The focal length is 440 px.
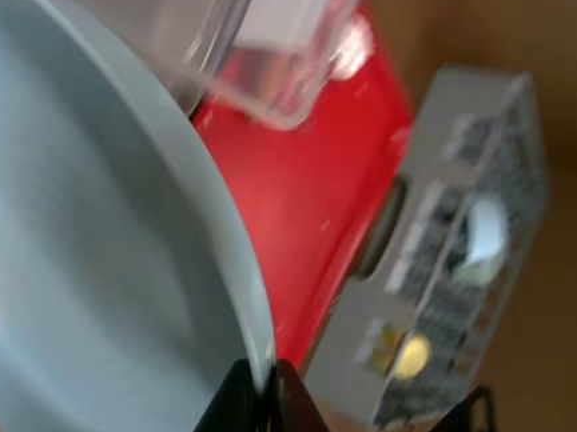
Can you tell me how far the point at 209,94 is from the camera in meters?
0.314

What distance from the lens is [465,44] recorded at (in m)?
0.616

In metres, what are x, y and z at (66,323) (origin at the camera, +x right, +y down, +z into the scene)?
(-0.075, 0.036, 0.140)

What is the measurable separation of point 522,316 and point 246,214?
0.809 metres

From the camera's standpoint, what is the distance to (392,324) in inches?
20.96

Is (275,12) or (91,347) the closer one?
(91,347)

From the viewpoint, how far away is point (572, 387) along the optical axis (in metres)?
0.879

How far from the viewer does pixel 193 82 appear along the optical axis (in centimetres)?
29.4

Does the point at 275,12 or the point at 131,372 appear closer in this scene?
the point at 131,372

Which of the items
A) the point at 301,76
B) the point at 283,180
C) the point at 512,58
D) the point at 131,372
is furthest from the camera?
the point at 512,58

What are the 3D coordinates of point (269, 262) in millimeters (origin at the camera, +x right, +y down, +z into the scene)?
(-20, 46, 428)

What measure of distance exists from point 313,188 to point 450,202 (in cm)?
19.7

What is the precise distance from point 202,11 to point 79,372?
0.249 meters

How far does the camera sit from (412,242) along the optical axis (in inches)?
21.59

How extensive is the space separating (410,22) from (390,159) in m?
0.156

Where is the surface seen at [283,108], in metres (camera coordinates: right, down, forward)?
(-0.003, -0.062, 0.253)

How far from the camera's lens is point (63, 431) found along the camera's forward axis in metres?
0.148

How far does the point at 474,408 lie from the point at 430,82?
0.396 m

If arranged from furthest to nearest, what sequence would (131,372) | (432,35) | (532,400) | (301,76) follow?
(532,400), (432,35), (301,76), (131,372)

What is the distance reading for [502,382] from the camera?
3.074 feet

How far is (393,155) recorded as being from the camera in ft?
1.797

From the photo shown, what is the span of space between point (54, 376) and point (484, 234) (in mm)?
600

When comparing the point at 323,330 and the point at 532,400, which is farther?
the point at 532,400
